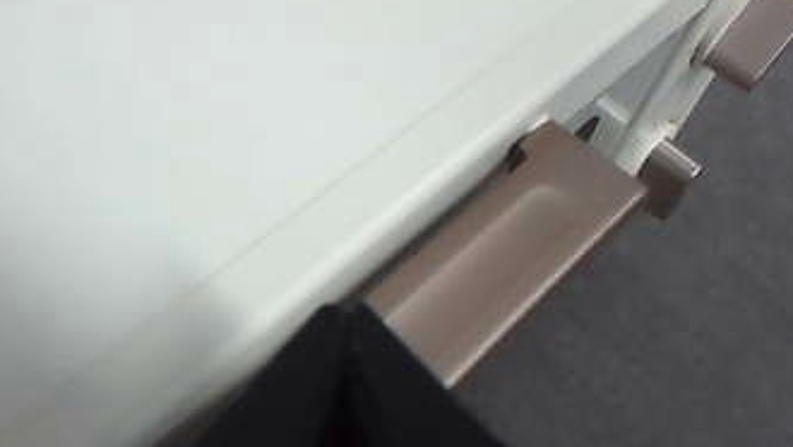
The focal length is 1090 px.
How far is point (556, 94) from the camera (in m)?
0.23
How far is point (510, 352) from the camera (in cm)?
41.6
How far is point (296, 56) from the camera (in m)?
0.22
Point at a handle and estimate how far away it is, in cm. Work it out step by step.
Location: (520, 251)
Opposite edges: (463, 204), (549, 292)
Size in pixels = √((549 - 463)² + (292 - 204)²) = 123 px
Real size ≈ 2.4 cm
Depth = focal length · real size / size in pixels = 1090 · 2.4 / 123 = 21.3 cm
